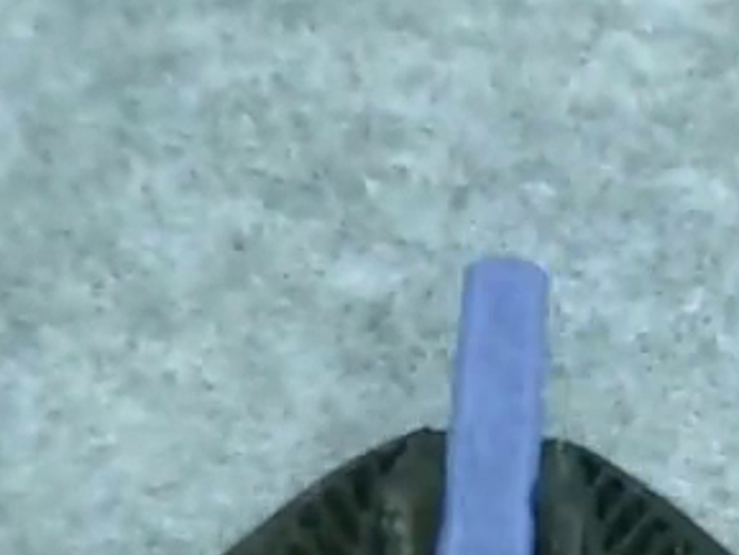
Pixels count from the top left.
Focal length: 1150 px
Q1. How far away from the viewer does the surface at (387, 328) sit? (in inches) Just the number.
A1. 5.6

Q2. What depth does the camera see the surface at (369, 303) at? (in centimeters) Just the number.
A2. 14.1

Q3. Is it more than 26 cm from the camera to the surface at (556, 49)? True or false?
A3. false

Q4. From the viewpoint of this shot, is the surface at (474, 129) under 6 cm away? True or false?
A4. false

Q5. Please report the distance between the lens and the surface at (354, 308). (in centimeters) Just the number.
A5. 14.1

